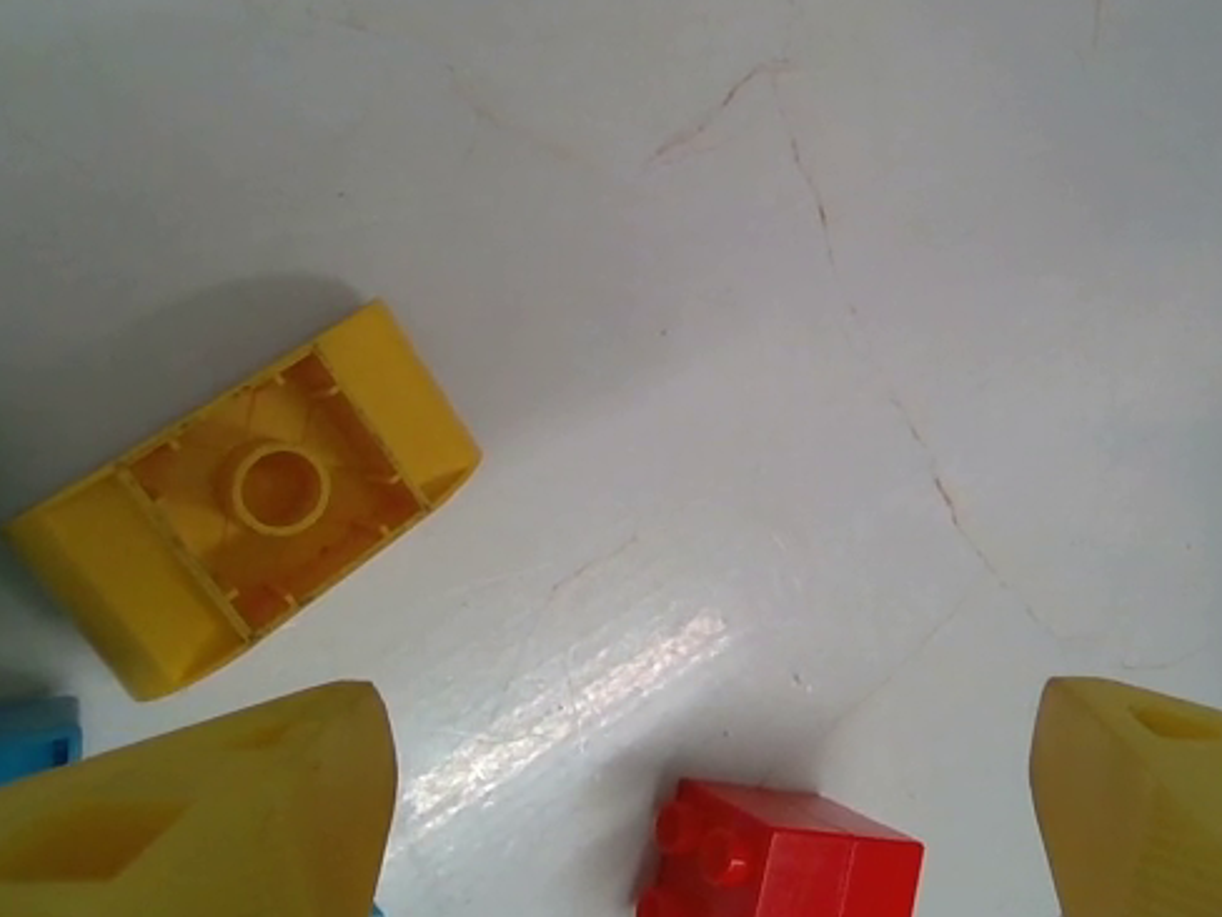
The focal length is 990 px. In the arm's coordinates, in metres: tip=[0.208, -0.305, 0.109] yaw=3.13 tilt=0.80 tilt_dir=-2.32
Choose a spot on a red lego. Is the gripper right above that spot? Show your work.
Red lego: at (777, 880)
Spot straight below the gripper: (407, 618)
Gap right in the image ≈ 0.056 m
Gap up in the image ≈ -0.046 m
Image right, in the arm's axes = (cos(yaw), sin(yaw)) = (cos(3.13), sin(3.13)) = (-1.000, 0.012)
Image up, in the arm's axes = (-sin(yaw), cos(yaw)) = (-0.012, -1.000)
Move = gap right × image right + gap up × image up = 0.056 × (-1.000, 0.012) + (-0.046) × (-0.012, -1.000) = (-0.055, 0.047) m
New position = tip + move = (0.208, -0.305) + (-0.055, 0.047) = (0.153, -0.258) m
Distance to move = √((-0.055)² + 0.047²) = 0.072 m
Lined up (within 0.02 m)? 0.072 ≥ 0.02, so no
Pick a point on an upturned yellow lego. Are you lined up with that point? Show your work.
Upturned yellow lego: at (244, 529)
Spot straight below the gripper: (407, 618)
Gap right in the image ≈ -0.030 m
Gap up in the image ≈ 0.018 m
Image right, in the arm's axes = (cos(yaw), sin(yaw)) = (cos(3.13), sin(3.13)) = (-1.000, 0.012)
Image up, in the arm's axes = (-sin(yaw), cos(yaw)) = (-0.012, -1.000)
Move = gap right × image right + gap up × image up = -0.030 × (-1.000, 0.012) + 0.018 × (-0.012, -1.000) = (0.030, -0.018) m
New position = tip + move = (0.208, -0.305) + (0.030, -0.018) = (0.238, -0.323) m
Distance to move = √(0.030² + (-0.018)²) = 0.035 m
Lined up (within 0.02 m)? 0.035 ≥ 0.02, so no
